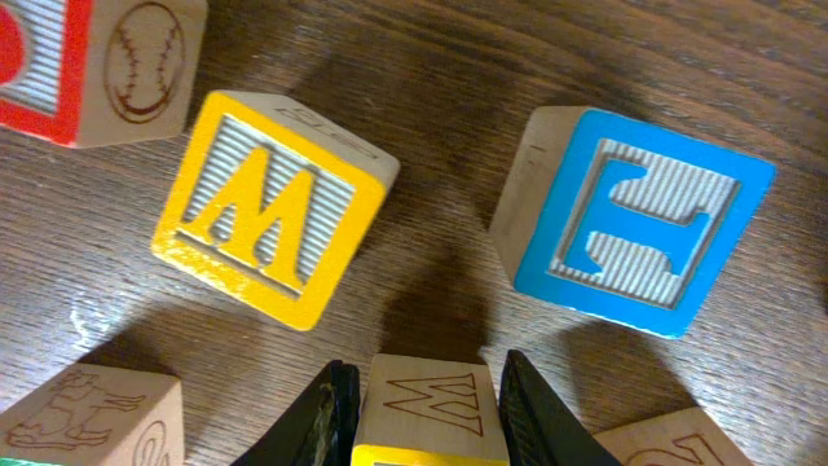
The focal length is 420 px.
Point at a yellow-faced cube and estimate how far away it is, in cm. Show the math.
Location: (282, 183)
Opposite edges: (185, 157), (356, 247)
Apparent span = √((356 - 185)² + (247 - 157)²) = 193 px
Physical span ≈ 3.1 cm
Distance from the camera = focal length × physical span / apparent span = 420 × 3.1 / 193 = 6.7 cm
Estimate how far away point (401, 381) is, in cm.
9.5
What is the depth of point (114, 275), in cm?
10.6
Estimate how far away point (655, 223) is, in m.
0.064
